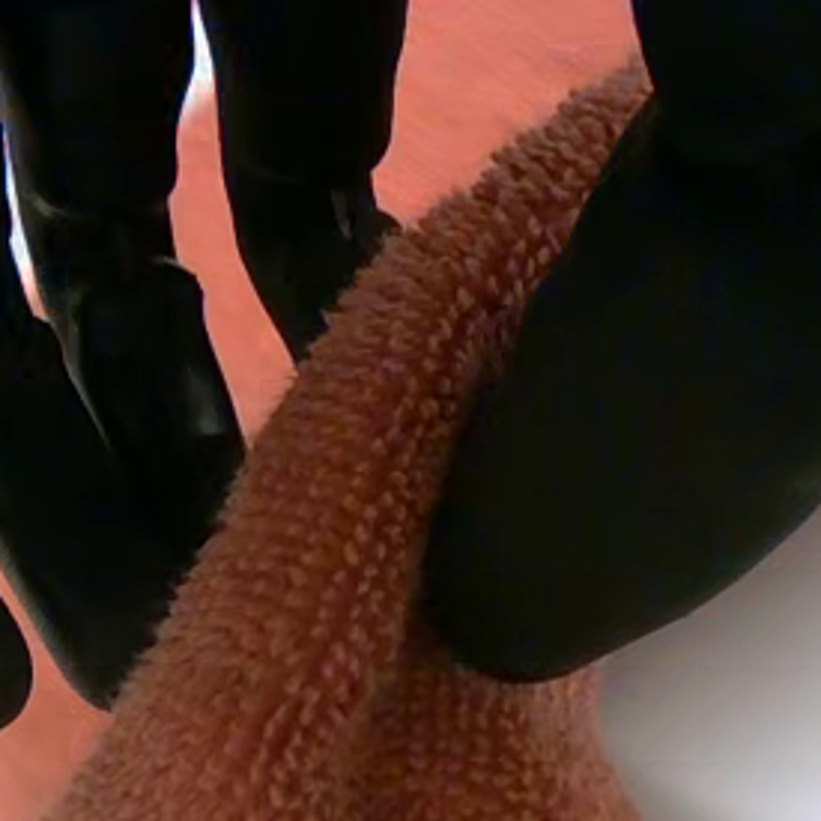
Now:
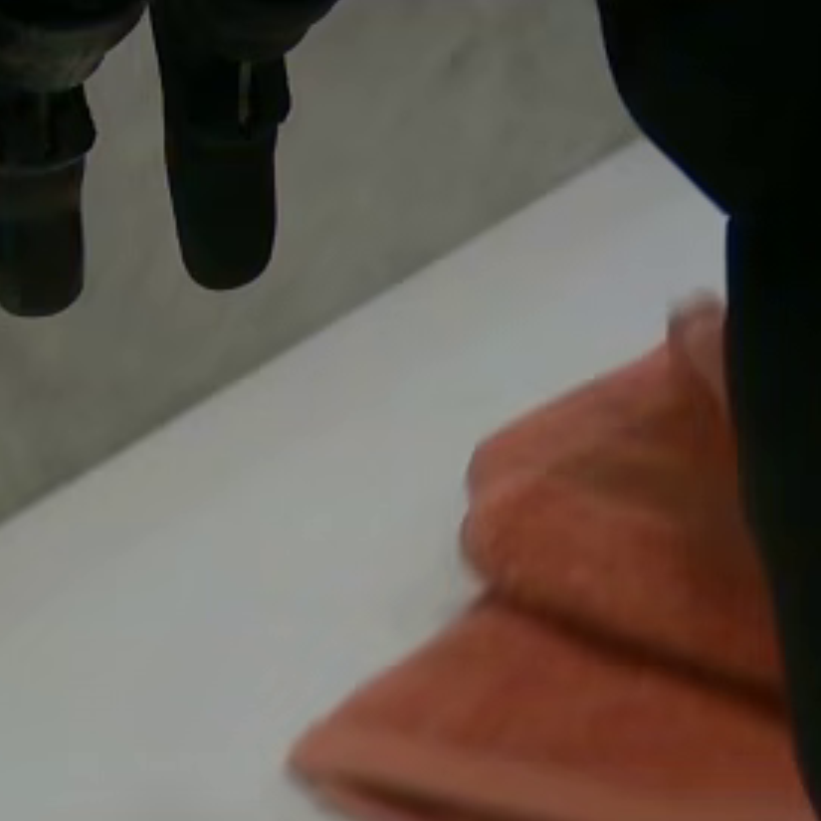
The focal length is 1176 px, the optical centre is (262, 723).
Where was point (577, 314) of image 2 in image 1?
out of view
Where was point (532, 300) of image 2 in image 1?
out of view
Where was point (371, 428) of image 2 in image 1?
out of view
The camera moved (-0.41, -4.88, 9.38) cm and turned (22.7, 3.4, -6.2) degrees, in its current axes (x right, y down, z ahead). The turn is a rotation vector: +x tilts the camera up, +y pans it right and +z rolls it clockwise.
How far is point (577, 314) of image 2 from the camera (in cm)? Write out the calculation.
Match in image 1: out of view, so can't triangulate
Depth by eye ≈ 55.2 cm
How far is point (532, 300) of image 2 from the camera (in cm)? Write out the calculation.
Match in image 1: out of view, so can't triangulate
Depth by eye ≈ 60.6 cm
